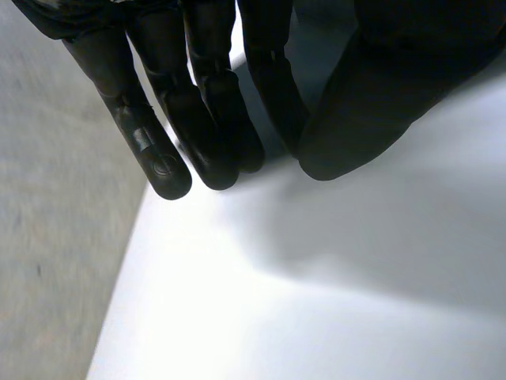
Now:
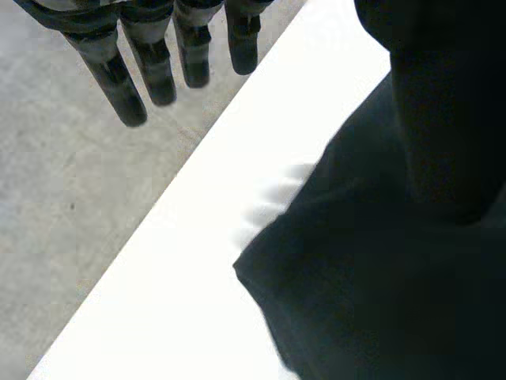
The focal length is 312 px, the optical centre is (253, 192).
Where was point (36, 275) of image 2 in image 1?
[22, 363]
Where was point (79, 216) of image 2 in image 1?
[51, 278]
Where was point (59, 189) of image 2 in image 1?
[17, 256]
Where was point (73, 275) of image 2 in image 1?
[68, 346]
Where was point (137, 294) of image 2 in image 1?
[150, 329]
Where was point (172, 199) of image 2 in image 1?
[149, 221]
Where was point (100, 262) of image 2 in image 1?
[93, 319]
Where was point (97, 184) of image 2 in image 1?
[60, 236]
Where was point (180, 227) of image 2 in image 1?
[170, 240]
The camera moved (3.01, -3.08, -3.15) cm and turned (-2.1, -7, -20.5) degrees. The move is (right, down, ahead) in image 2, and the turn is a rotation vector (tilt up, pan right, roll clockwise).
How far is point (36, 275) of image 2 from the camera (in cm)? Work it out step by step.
In image 1: (22, 363)
Lens distortion: small
Corrected for the turn = (22, 363) rotated by (2.1, 7, 20.5) degrees = (41, 259)
Shift in y = 259 - 275 = -16 px
Pixels from centre = 259 - 192 = 67 px
Depth = (focal length * move down - pixels from centre * move ahead) / shift = (312 * (-3.08) - 67 * (-3.15)) / (-16) = (-960.96 - (-211.05)) / (-16) = -749.91 / (-16) = 46.9 cm
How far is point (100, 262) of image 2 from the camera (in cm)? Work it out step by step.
In image 1: (93, 319)
Lens distortion: small
Corrected for the turn = (93, 319) rotated by (2.1, 7, 20.5) degrees = (110, 246)
Shift in y = 246 - 262 = -16 px
Pixels from centre = 246 - 192 = 54 px
Depth = (focal length * move down - pixels from centre * move ahead) / shift = (312 * (-3.08) - 54 * (-3.15)) / (-16) = (-960.96 - (-170.1)) / (-16) = -790.86 / (-16) = 49.4 cm
